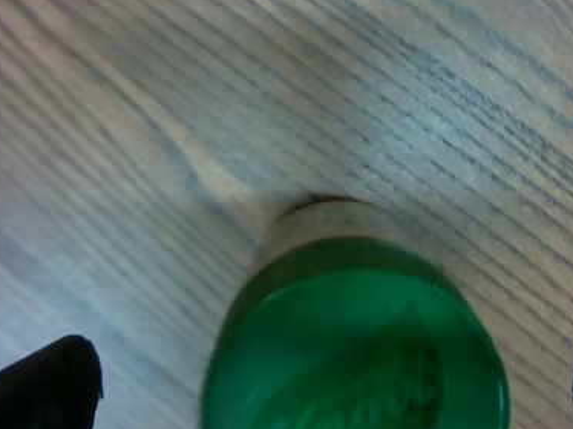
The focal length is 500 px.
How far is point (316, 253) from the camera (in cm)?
11.0
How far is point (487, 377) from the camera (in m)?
0.102
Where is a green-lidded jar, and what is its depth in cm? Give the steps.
Location: (356, 373)
Edge pixels: (222, 330), (483, 330)
Size in pixels = 483 - 222 = 261 px
Actual size ≈ 5.3 cm
Distance from the camera = focal length * actual size / size in pixels = 500 * 5.3 / 261 = 10.2 cm
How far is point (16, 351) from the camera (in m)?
0.184
